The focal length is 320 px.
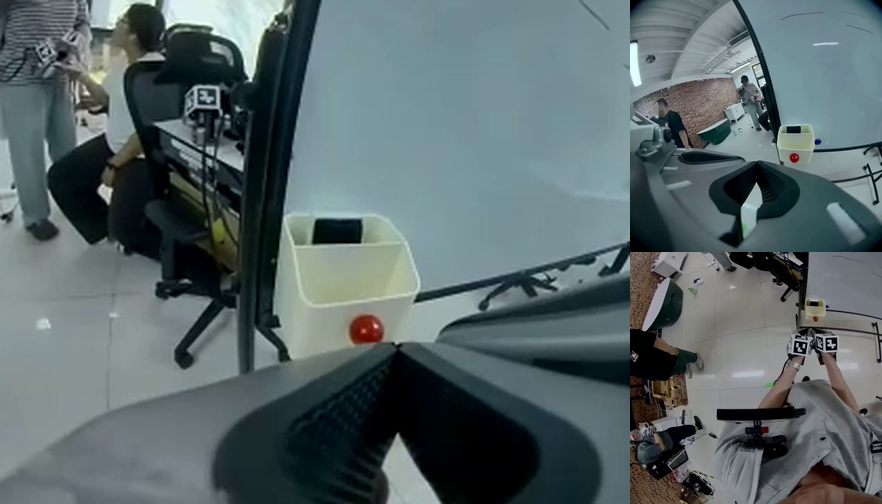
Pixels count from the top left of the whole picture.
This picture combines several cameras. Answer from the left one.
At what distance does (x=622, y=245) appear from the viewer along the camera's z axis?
2.272 feet

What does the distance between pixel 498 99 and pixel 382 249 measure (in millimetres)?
219

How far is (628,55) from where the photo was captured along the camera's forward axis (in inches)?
11.40

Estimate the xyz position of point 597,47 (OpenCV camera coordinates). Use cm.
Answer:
(39.4, -27.4, 27.1)

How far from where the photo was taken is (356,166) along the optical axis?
1.001 ft

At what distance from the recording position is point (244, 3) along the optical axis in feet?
10.36

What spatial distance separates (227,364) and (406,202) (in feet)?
3.78

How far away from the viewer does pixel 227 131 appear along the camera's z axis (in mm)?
985

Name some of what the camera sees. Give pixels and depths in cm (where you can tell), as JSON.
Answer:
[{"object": "standing person", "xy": [40, 70]}, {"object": "box", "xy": [349, 286], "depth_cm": 33.0}, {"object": "eraser", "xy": [336, 236], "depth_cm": 32.4}]

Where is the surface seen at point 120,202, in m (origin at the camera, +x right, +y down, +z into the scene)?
(-0.941, -0.198, 1.460)

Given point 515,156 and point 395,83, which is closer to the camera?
point 395,83

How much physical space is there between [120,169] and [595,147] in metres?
1.85

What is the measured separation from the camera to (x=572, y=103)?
32.1cm

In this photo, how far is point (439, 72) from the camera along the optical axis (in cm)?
25.9

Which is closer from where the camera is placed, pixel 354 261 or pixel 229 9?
pixel 354 261

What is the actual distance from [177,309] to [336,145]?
1367 millimetres

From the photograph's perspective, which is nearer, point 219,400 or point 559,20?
point 219,400

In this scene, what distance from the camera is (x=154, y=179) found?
1.14 metres
